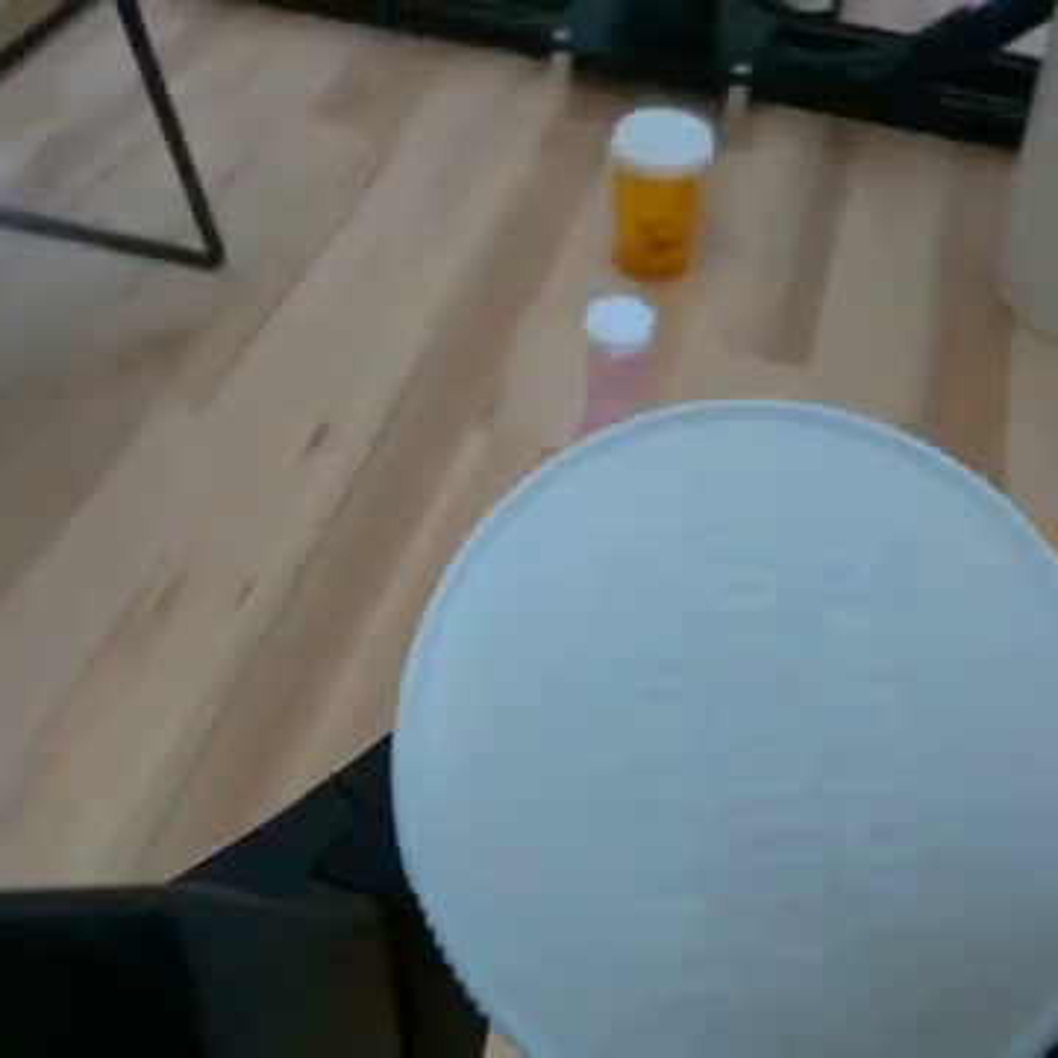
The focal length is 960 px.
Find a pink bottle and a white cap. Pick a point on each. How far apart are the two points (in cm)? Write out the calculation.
Pink bottle: at (618, 321), depth ≈ 35.6 cm
White cap: at (662, 145), depth ≈ 42.0 cm
Offset across the image ≈ 9.5 cm
Depth offset = 42.0 - 35.6 = 6.4 cm
Total distance = sqrt(offset across the image^2 + depth offset^2) = sqrt(9.5^2 + 6.4^2) = 11.5 cm
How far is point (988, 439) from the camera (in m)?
0.412
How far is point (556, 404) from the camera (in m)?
0.415
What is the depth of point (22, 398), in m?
0.405
